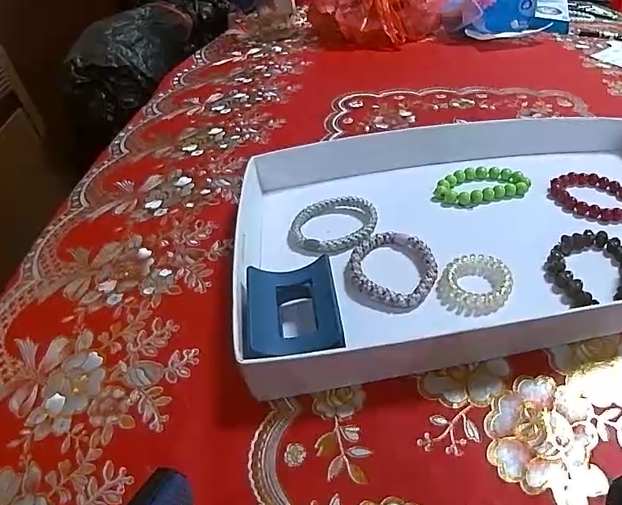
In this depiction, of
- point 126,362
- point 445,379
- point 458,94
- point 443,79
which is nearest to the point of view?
point 445,379

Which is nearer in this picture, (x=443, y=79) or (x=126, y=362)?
(x=126, y=362)

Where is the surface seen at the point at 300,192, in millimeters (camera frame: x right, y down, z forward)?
(-9, -48, 397)

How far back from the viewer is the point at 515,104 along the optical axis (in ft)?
1.597

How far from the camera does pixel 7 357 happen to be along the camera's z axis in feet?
1.059

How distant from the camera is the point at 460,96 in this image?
515 mm

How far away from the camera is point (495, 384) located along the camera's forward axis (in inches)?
9.17

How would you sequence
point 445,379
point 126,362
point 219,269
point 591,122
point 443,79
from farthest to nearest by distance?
point 443,79
point 591,122
point 219,269
point 126,362
point 445,379

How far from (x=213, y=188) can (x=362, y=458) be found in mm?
288

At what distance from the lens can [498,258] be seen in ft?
0.942

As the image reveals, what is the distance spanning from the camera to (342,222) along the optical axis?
1.168ft

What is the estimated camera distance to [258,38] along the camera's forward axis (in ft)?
2.750

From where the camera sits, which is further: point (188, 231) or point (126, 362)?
point (188, 231)

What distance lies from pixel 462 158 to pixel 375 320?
0.190m

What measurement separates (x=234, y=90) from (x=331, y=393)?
0.496 meters

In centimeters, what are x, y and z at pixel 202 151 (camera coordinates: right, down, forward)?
(-11.3, -10.6, 50.1)

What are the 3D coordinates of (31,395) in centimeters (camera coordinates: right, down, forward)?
(-19.3, 8.4, 28.8)

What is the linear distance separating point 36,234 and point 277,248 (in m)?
0.695

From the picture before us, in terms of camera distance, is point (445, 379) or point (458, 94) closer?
point (445, 379)

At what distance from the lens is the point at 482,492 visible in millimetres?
190

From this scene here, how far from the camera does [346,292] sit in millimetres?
298

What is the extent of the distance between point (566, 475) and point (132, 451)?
0.222 meters

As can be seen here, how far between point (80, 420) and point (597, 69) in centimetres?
70.1
